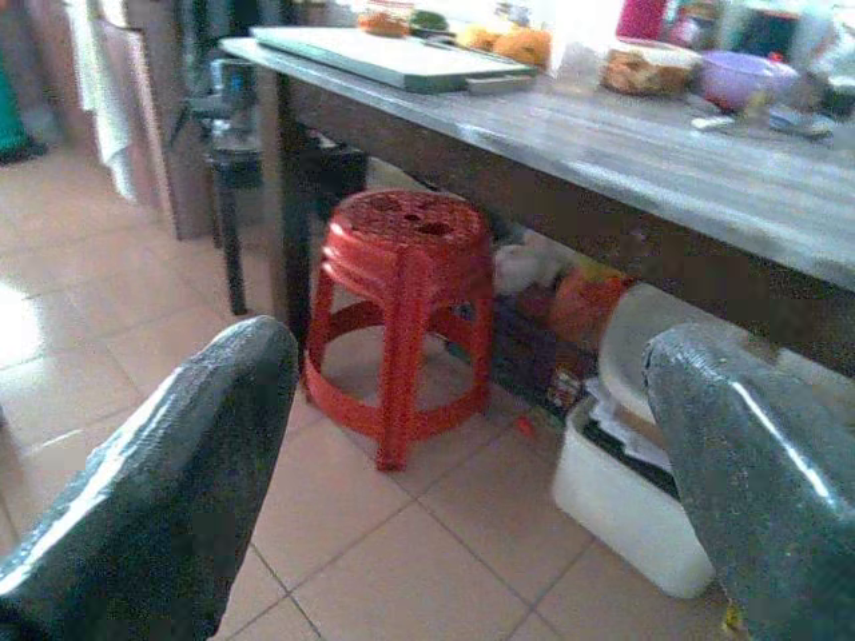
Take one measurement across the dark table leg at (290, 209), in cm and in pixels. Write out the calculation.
Physical span ≈ 8.7 cm
Edges: (265, 211), (312, 208)
Span in pixels = √((312 - 265)² + (211 - 208)²) = 47 px
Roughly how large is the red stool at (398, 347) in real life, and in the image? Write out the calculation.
Physical span ≈ 52.9 cm
Edges: (393, 470), (406, 192)
Span in pixels = √((406 - 393)² + (470 - 192)²) = 278 px
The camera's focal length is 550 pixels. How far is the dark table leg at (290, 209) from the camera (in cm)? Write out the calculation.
Distance = focal length · physical span / span in pixels = 550 · 8.7 / 47 = 101.8 cm
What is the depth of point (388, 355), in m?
0.92
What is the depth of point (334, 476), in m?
1.02
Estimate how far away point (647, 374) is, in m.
0.10
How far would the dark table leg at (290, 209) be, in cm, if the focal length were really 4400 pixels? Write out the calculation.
Distance = focal length · physical span / span in pixels = 4400 · 8.7 / 47 = 814.5 cm
